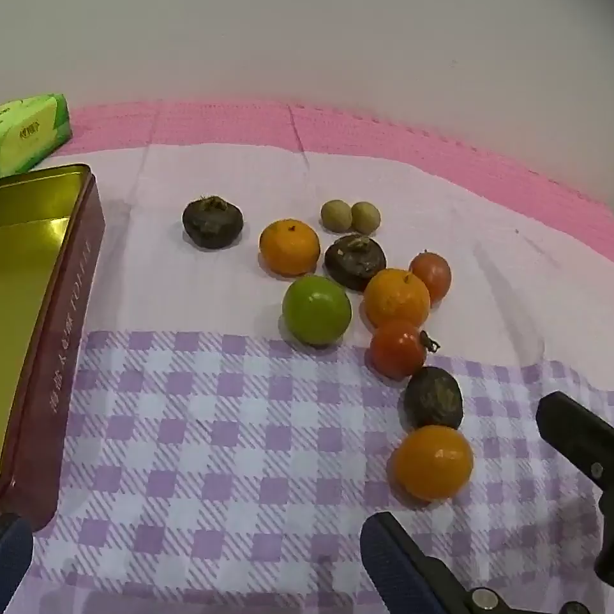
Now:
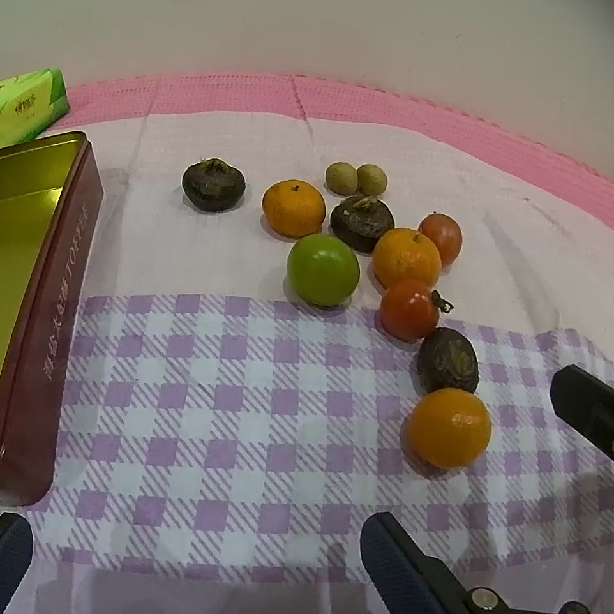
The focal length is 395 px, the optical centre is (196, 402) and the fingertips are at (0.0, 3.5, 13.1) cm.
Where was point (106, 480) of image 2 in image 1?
[108, 510]
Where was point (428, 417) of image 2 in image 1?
[413, 452]
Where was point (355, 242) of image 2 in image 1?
[347, 280]
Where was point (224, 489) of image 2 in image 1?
[220, 519]
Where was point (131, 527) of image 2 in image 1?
[132, 554]
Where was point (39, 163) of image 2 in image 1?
[43, 193]
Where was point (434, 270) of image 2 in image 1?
[423, 309]
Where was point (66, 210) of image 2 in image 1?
[71, 246]
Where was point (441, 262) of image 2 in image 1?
[431, 300]
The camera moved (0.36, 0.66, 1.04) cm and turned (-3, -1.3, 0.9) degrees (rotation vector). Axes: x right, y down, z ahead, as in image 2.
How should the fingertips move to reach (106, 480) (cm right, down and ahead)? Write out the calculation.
Match in image 1: (108, 510)
Lens distortion: small
Without the rotation = (108, 510) rotated by (3, 1.3, -0.9) degrees = (120, 489)
Shift in x = 120 - 106 = 14 px
Pixels from centre = 120 - 196 = -76 px
Depth = (focal length * move right - pixels from centre * move ahead) / shift = (395 * 0.36 - (-76) * 1.04) / 14 = (142.2 - (-79.04)) / 14 = 221.24 / 14 = 15.8 cm
Right of the camera = (x - centre x) * depth / focal length = (106 - 196) * 15.8 / 395 = -3.6 cm
Down from the camera = (y - centre y) * depth / focal length = (480 - 402) * 15.8 / 395 = 3.1 cm
Offset = (right, down, depth) - fingertips = (-3.6, 3.1, 15.8) - (0.0, 3.5, 13.1) = (-3.6, -0.4, 2.7) cm
Would closing now pinch that exact spot? no
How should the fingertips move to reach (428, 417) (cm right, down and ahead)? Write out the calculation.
Match in image 1: (413, 452)
Lens distortion: too large to triangulate
Estimated depth: about 14.6 cm
Right of the camera: about 9.8 cm
Down from the camera: about 0.6 cm
Offset = (right, down, depth) - fingertips = (9.8, 0.6, 14.6) - (0.0, 3.5, 13.1) = (9.8, -2.9, 1.5) cm
Would closing now pinch that exact spot? no
